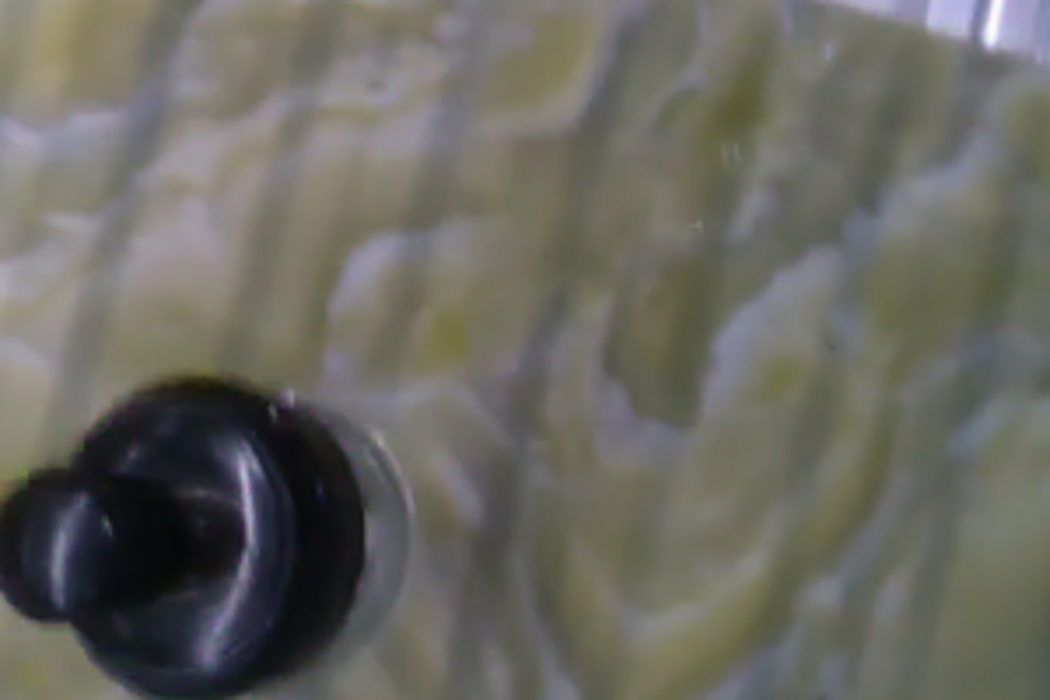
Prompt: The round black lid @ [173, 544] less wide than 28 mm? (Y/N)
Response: N.

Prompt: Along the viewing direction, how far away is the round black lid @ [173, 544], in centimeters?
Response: Around 28.9 cm.

